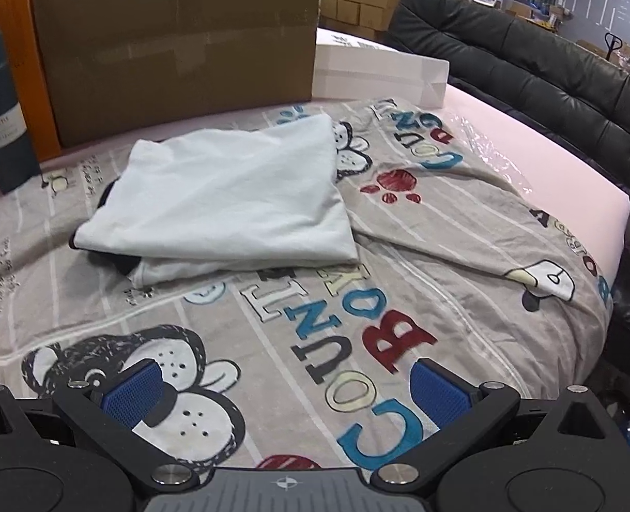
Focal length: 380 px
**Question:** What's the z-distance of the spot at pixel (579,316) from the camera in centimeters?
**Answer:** The spot at pixel (579,316) sits about 28.5 cm away.

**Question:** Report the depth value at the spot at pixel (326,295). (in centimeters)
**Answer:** That's 30.6 cm.

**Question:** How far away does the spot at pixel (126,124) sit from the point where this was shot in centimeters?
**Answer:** Estimated at 50.1 cm.

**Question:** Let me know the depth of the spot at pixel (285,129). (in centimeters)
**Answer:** The spot at pixel (285,129) sits about 42.4 cm away.

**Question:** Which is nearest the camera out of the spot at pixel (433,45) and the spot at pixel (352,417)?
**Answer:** That's the spot at pixel (352,417).

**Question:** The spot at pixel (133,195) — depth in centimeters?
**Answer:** The camera is 34.2 cm from the spot at pixel (133,195).

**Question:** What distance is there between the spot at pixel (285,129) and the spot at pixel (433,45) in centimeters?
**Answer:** 152.7 cm or so.

